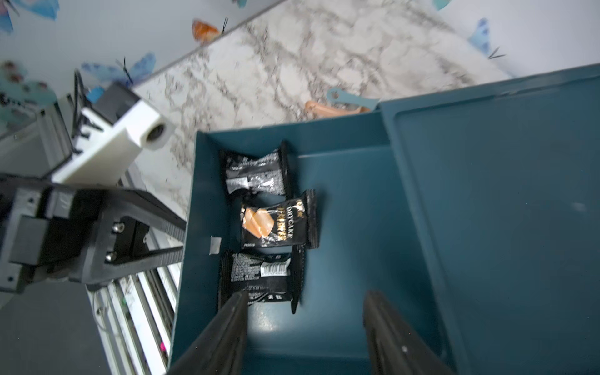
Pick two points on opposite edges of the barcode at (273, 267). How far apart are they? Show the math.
Actual size ≈ 2.5 cm
Edges: (260, 268), (287, 267)
Size in the image = √((287 − 260)² + (268 − 267)²) = 27 px
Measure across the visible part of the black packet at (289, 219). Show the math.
Actual size ≈ 7.2 cm
Edges: (241, 223), (317, 218)
Size in the image = √((317 − 241)² + (223 − 218)²) = 76 px
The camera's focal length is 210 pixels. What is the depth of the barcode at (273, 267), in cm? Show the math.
Depth = focal length × actual size / size in the image = 210 × 2.5 / 27 = 19.4 cm
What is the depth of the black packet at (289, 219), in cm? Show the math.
Depth = focal length × actual size / size in the image = 210 × 7.2 / 76 = 19.9 cm
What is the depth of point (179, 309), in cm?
14.9
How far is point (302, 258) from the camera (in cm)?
19.7
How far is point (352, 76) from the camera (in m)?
0.44
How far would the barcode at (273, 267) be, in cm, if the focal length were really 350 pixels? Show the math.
Depth = focal length × actual size / size in the image = 350 × 2.5 / 27 = 32.4 cm
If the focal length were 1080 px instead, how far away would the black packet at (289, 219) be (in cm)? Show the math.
Depth = focal length × actual size / size in the image = 1080 × 7.2 / 76 = 102.3 cm
